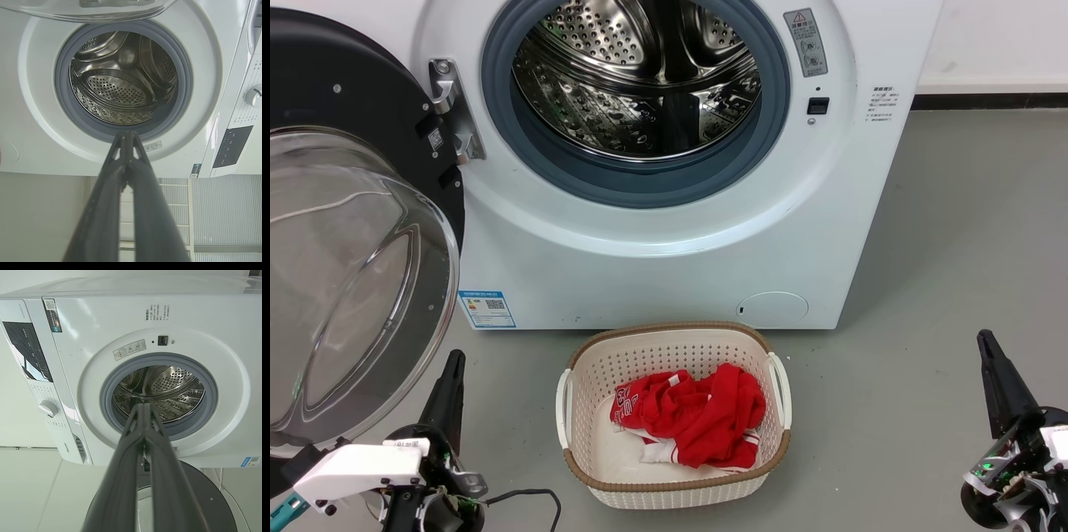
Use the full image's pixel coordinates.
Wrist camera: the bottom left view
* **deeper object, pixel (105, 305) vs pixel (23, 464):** pixel (23, 464)
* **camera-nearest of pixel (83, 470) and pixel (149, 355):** pixel (149, 355)
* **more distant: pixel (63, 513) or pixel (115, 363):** pixel (63, 513)
